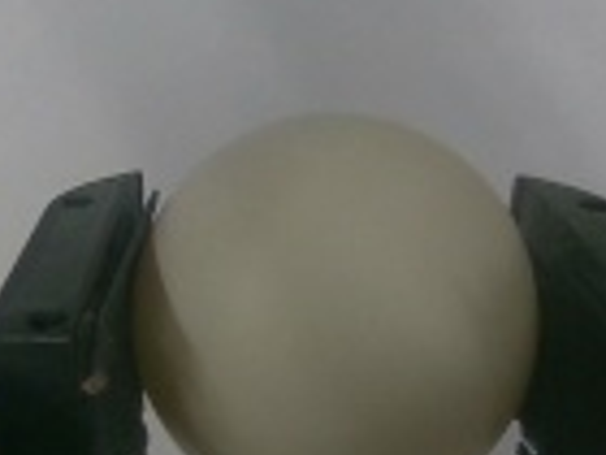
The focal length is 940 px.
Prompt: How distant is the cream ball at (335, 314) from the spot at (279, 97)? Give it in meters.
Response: 0.166 m

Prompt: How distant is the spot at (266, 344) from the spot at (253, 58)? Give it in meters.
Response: 0.169 m

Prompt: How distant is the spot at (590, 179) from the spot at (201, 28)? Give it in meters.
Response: 0.109 m

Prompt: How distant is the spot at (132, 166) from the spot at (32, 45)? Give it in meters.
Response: 0.039 m

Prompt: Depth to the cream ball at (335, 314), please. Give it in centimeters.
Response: 7.6 cm from the camera.

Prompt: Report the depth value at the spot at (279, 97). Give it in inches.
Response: Maybe 9.3 in.

